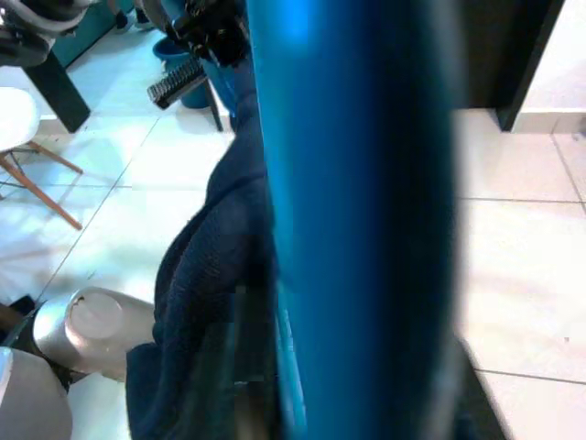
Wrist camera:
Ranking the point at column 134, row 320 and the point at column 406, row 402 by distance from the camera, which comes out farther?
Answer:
The point at column 134, row 320 is further.
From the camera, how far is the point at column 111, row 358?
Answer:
The camera is 35.5 cm from the point at column 111, row 358.
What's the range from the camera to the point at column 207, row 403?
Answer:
Roughly 6.7 cm.
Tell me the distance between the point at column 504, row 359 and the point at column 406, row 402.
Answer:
96.6 cm or so.
